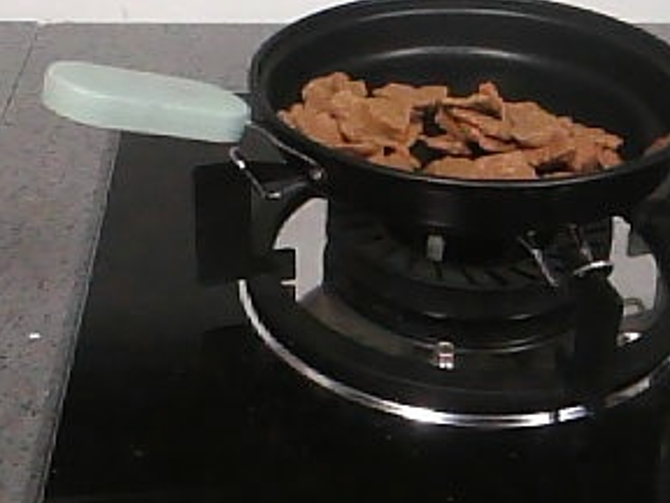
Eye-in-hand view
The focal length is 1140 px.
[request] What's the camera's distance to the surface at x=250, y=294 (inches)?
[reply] 17.0 inches
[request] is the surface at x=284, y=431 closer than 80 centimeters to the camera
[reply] yes
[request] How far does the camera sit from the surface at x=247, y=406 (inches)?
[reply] 15.5 inches
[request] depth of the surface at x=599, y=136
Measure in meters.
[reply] 0.419 meters
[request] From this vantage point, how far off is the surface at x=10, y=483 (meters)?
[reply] 0.367 meters
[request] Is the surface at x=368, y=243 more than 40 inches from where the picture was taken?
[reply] no
